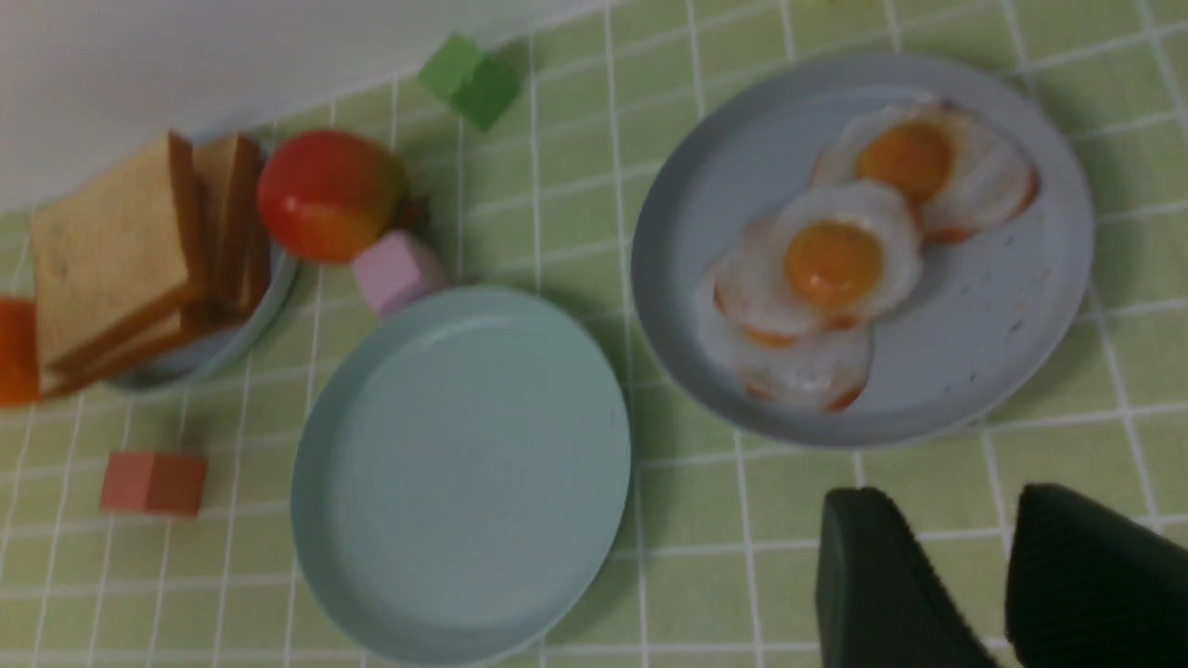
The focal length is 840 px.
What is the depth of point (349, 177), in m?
0.424
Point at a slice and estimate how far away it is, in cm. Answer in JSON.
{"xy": [117, 242], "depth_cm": 47.6}
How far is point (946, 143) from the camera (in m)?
0.358
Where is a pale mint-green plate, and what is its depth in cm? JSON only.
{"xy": [464, 467], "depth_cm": 41.4}
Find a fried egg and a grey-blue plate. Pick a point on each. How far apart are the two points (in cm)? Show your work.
Fried egg: pixel (922, 147), depth ~ 35.9 cm
Grey-blue plate: pixel (967, 340), depth ~ 33.5 cm
Offset across the image ~ 8.3 cm
Depth offset = 35.9 - 33.5 = 2.4 cm
Distance = sqrt(offset across the image**2 + depth offset**2) = sqrt(8.3**2 + 2.4**2) = 8.6 cm
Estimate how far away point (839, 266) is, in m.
0.346
